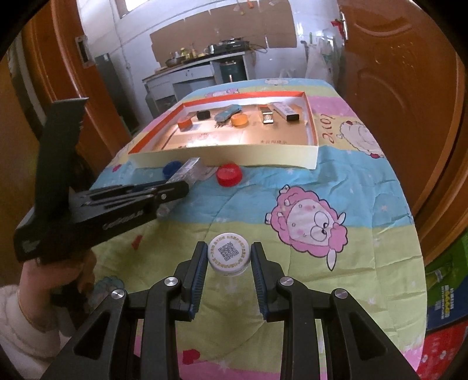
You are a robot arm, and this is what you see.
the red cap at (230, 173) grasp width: 3 centimetres
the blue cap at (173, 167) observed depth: 25 centimetres
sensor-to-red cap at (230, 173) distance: 21 centimetres
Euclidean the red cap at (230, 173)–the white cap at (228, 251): 11 centimetres
